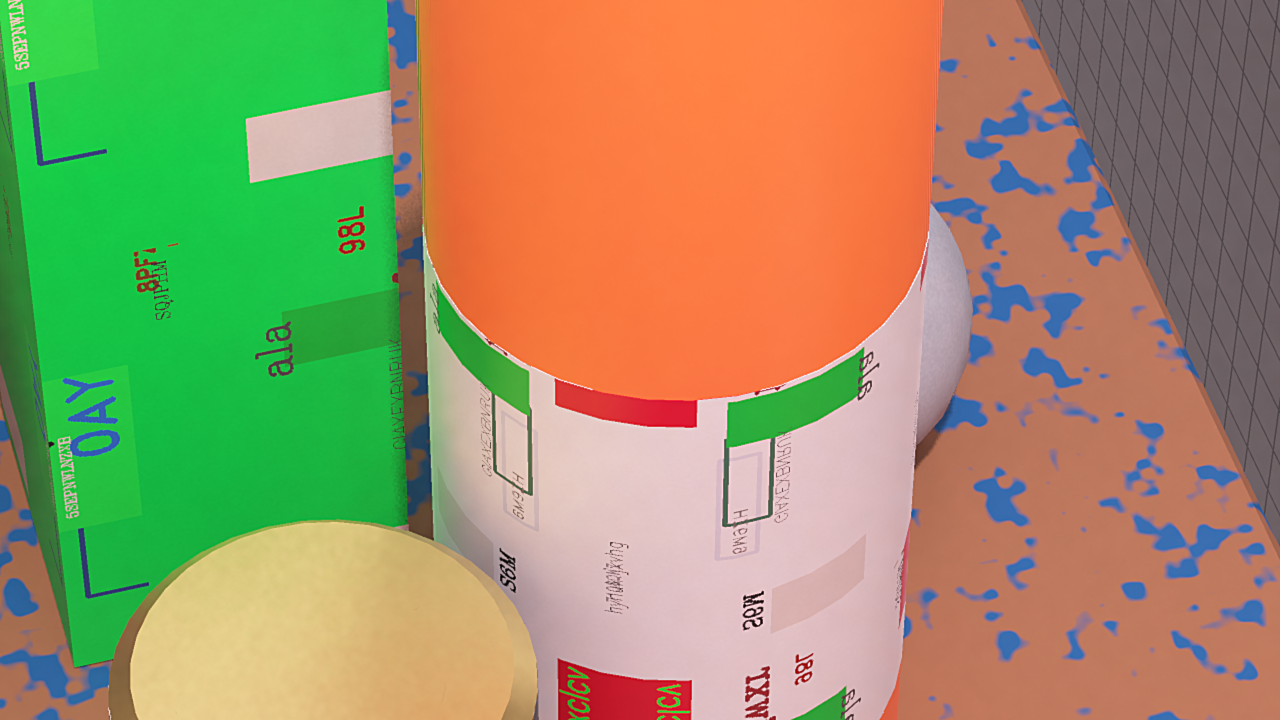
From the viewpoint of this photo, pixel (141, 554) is 104 cm away.
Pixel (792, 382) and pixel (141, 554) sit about 19 cm from each other.
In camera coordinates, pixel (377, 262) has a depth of 100 cm.
